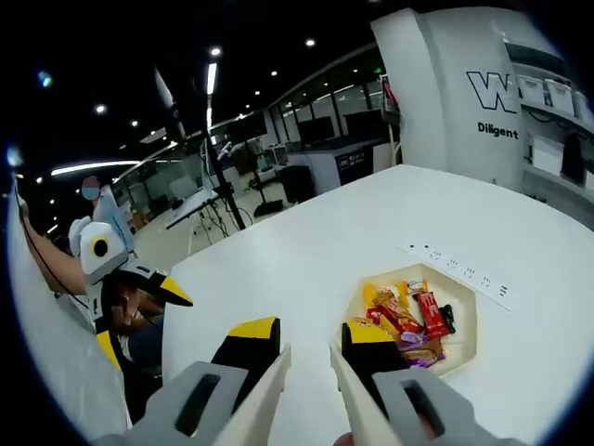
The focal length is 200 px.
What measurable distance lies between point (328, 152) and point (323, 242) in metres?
1.893

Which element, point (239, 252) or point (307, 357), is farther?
point (239, 252)

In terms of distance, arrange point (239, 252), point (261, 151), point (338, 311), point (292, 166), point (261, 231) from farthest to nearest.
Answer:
point (261, 151), point (292, 166), point (261, 231), point (239, 252), point (338, 311)

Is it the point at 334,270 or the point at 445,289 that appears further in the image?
the point at 334,270

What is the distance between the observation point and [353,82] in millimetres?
3099

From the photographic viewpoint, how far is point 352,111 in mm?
3571

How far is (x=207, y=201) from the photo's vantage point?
2.368 ft

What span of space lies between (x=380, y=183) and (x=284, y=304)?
63.9cm

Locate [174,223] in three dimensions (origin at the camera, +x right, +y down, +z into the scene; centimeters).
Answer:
(-52.3, -3.1, 63.9)

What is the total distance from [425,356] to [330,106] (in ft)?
15.901

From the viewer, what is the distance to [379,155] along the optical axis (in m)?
2.294

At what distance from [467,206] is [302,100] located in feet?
17.221

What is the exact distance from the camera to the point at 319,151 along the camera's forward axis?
7.306ft

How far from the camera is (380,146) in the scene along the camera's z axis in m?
2.245

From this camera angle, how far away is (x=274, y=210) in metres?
2.855

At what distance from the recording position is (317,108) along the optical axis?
4.189 meters

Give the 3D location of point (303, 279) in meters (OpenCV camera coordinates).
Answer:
(-0.011, 0.098, 0.392)

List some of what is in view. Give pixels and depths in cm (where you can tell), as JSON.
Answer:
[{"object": "white power strip", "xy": [464, 274], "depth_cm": 27.0}, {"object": "hexagonal cream container", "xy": [469, 327]}]
